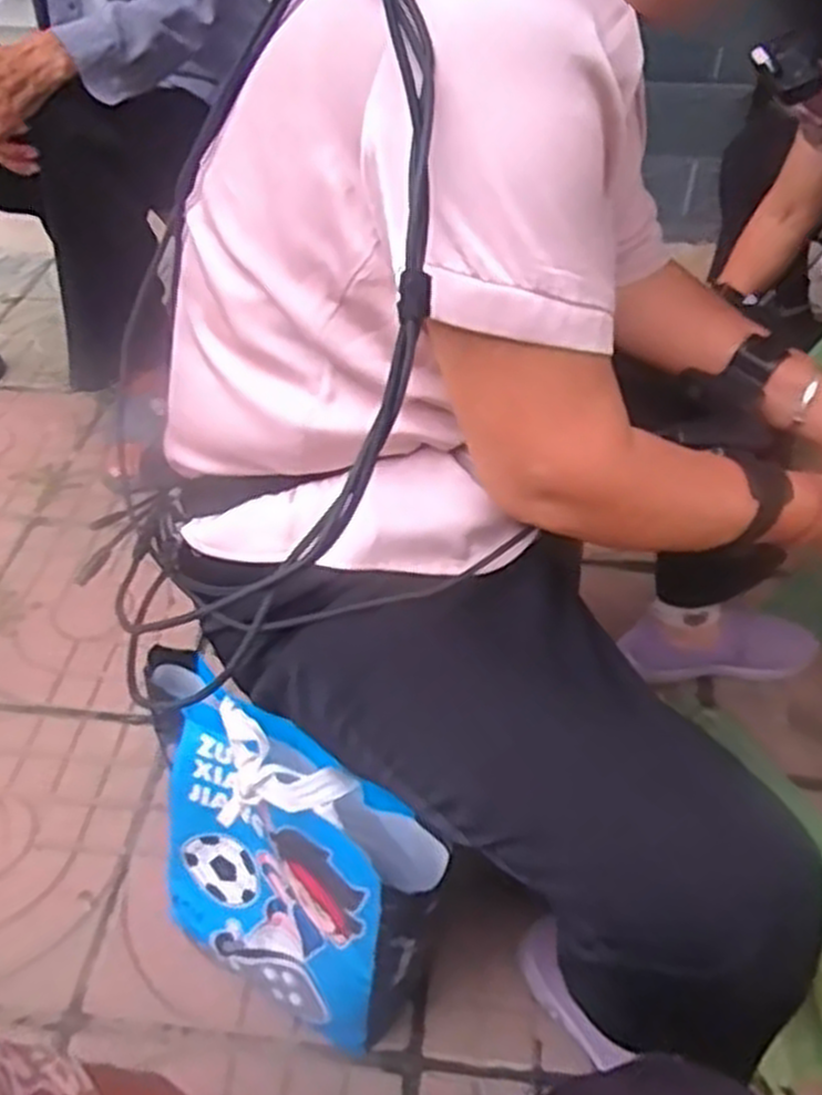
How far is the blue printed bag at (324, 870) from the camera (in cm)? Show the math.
Endpoints: (162, 742), (427, 935)
True size ~ 27.9 cm
Apparent size = sqrt((427 - 162)**2 + (935 - 742)**2) = 328 px
Focal length ~ 880 px
Distance = focal length * true size / apparent size = 880 * 27.9 / 328 = 74.9 cm
